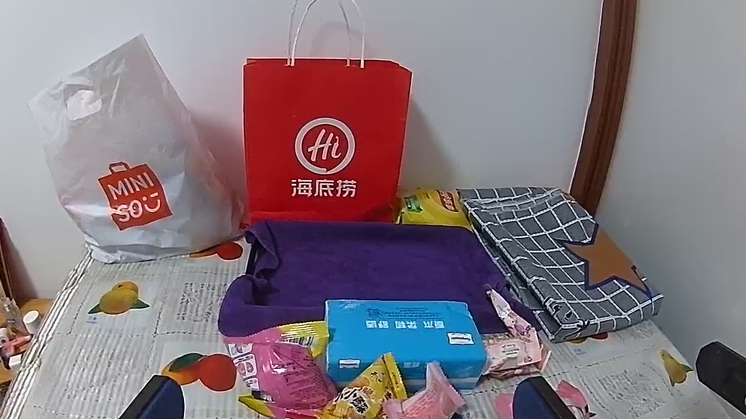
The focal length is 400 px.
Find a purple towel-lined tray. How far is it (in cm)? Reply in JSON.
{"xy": [356, 265], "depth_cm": 56.9}
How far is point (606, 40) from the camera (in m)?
0.586
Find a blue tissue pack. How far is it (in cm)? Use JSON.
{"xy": [404, 342], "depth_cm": 36.5}
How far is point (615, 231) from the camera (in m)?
0.705
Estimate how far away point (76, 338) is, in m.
0.395
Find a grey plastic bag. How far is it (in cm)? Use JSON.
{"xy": [132, 168], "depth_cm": 45.2}
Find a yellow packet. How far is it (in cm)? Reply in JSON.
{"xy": [431, 206], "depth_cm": 65.7}
